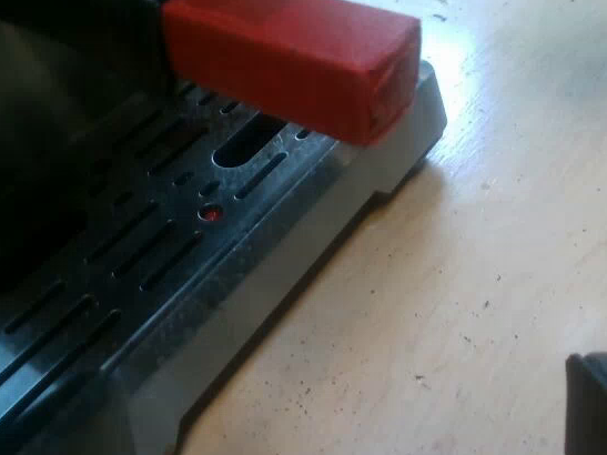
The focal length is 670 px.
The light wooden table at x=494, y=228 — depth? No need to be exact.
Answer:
14 inches
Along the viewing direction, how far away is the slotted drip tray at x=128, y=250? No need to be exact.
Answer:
11 inches
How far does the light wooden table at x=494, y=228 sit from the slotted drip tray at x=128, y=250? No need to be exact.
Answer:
7 inches
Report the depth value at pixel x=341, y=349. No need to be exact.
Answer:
12 inches
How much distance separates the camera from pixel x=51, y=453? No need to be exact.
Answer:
4 inches
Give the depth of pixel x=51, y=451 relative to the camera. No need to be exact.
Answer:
4 inches
